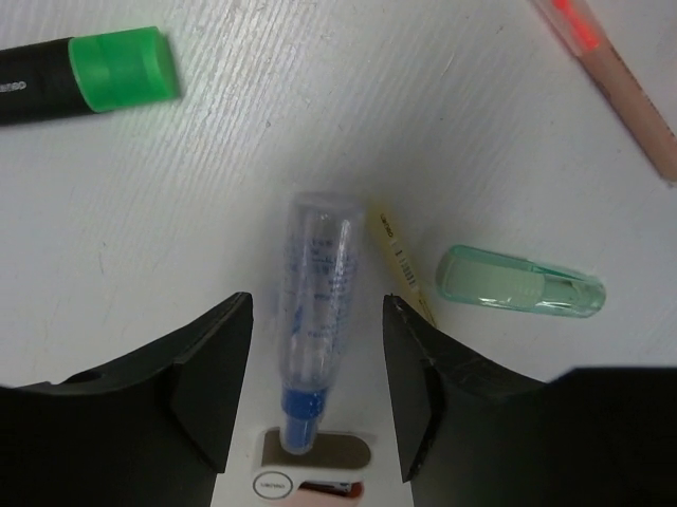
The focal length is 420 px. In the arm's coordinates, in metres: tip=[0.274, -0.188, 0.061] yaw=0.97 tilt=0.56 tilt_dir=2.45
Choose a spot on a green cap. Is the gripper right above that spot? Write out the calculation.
Green cap: pixel (123, 69)
Where the gripper would land: (314, 275)
Offset right in the image ≈ -0.070 m
Offset up in the image ≈ 0.081 m
Image right, in the arm's axes = (cos(yaw), sin(yaw)) = (cos(0.97), sin(0.97)) = (0.565, 0.825)
Image up, in the arm's axes = (-sin(yaw), cos(yaw)) = (-0.825, 0.565)
Move = offset right × image right + offset up × image up = -0.070 × (0.565, 0.825) + 0.081 × (-0.825, 0.565) = (-0.106, -0.012) m
Goal = tip + move = (0.274, -0.188) + (-0.106, -0.012) = (0.168, -0.200) m
Distance to move = √((-0.106)² + (-0.012)²) = 0.107 m
Lined up (within 0.02 m)? 0.107 ≥ 0.02, so no
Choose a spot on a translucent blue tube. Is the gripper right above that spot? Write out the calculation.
Translucent blue tube: pixel (325, 226)
Where the gripper would land: (314, 275)
Offset right in the image ≈ 0.004 m
Offset up in the image ≈ 0.020 m
Image right, in the arm's axes = (cos(yaw), sin(yaw)) = (cos(0.97), sin(0.97)) = (0.565, 0.825)
Image up, in the arm's axes = (-sin(yaw), cos(yaw)) = (-0.825, 0.565)
Move = offset right × image right + offset up × image up = 0.004 × (0.565, 0.825) + 0.020 × (-0.825, 0.565) = (-0.014, 0.015) m
Goal = tip + move = (0.274, -0.188) + (-0.014, 0.015) = (0.260, -0.173) m
Distance to move = √((-0.014)² + 0.015²) = 0.021 m
Lined up (within 0.02 m)? 0.021 ≥ 0.02, so no
